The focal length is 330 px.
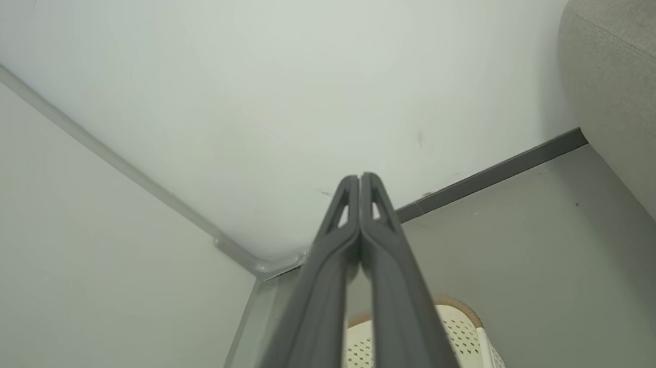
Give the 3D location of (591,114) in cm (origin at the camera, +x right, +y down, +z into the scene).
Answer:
(33.3, -8.9, 40.0)

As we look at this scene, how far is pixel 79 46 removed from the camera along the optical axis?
1.998ft

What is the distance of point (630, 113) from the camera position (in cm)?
30.1

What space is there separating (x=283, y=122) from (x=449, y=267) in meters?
0.43

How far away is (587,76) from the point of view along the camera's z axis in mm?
372

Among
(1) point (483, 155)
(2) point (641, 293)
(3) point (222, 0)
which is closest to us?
(2) point (641, 293)

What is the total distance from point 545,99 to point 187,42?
2.078ft

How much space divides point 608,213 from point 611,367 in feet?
0.75

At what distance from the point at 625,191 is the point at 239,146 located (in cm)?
70.7

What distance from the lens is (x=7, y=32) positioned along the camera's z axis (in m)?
0.60

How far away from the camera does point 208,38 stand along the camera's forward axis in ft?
1.88

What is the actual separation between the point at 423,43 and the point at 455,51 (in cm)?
5.5

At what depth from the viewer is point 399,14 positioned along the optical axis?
501mm

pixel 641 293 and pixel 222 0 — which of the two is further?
pixel 222 0

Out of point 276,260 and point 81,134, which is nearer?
point 81,134

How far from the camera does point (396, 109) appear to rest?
0.61 metres

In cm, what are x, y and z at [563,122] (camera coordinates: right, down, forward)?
(42.6, -11.1, 57.7)

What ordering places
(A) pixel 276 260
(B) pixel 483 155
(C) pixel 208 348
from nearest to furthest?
(B) pixel 483 155 < (C) pixel 208 348 < (A) pixel 276 260

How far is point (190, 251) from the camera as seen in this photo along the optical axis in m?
0.83

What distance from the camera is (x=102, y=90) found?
66.9 centimetres

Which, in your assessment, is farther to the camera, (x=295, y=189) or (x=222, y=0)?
(x=295, y=189)

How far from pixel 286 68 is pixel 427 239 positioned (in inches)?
17.89

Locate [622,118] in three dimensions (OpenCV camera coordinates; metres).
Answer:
(0.301, -0.067, 0.319)
